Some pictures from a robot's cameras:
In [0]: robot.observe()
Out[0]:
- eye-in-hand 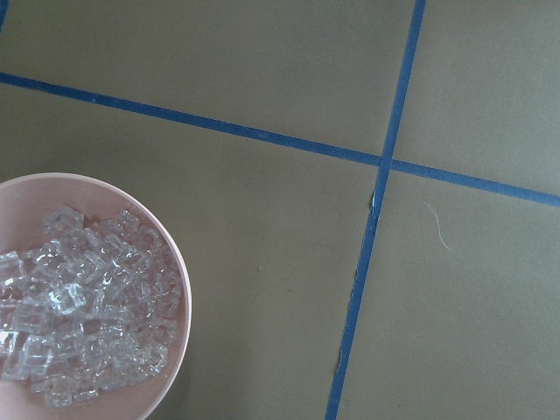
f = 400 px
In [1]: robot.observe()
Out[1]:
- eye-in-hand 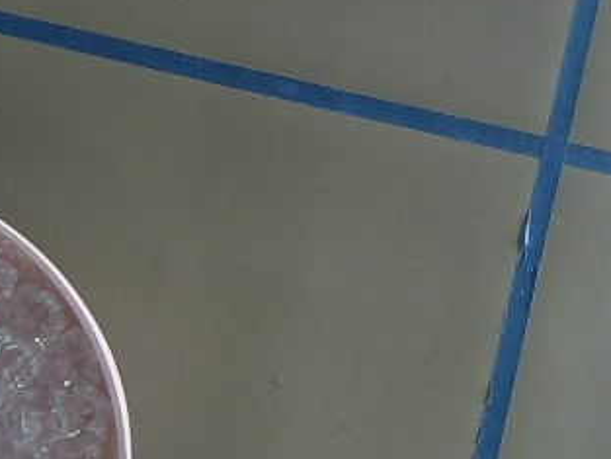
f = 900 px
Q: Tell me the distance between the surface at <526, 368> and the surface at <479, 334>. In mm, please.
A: 25
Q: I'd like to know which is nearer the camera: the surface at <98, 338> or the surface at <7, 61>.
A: surface at <98, 338>
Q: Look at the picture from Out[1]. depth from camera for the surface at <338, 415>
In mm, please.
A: 394
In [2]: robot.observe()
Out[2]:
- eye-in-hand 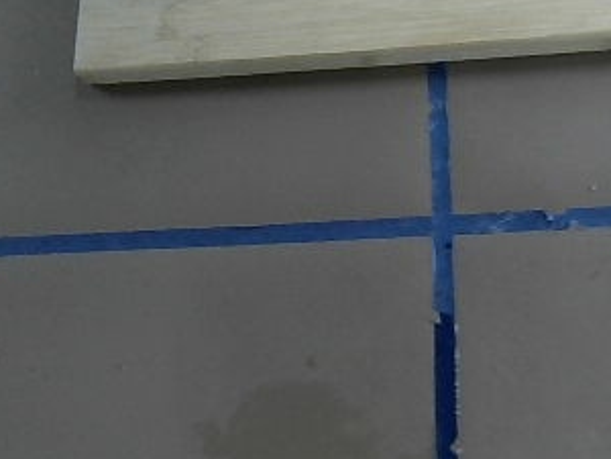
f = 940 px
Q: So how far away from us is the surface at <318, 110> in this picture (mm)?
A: 477
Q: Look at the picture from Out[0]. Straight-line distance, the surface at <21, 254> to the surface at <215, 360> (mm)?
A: 196
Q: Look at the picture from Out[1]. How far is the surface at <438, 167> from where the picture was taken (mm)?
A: 400
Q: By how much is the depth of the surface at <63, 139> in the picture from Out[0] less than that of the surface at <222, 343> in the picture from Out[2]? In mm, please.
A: 66
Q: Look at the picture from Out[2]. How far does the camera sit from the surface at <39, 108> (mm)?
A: 523
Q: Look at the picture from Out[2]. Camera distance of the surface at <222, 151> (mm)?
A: 486
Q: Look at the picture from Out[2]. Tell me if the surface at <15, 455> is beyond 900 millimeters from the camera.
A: no
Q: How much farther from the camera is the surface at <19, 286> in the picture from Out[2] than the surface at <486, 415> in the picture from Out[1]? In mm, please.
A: 106
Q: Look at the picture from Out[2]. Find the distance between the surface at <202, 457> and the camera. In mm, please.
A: 449
